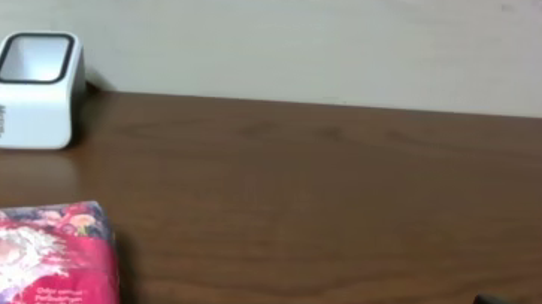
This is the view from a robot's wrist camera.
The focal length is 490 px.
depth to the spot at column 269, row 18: 57.2 centimetres.
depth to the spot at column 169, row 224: 38.2 centimetres.
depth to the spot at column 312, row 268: 35.5 centimetres.
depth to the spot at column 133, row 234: 36.4 centimetres.
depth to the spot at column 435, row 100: 62.6 centimetres.
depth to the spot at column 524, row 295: 35.5 centimetres.
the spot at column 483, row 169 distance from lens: 51.3 centimetres.
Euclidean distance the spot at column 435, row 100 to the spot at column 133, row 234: 42.2 centimetres.
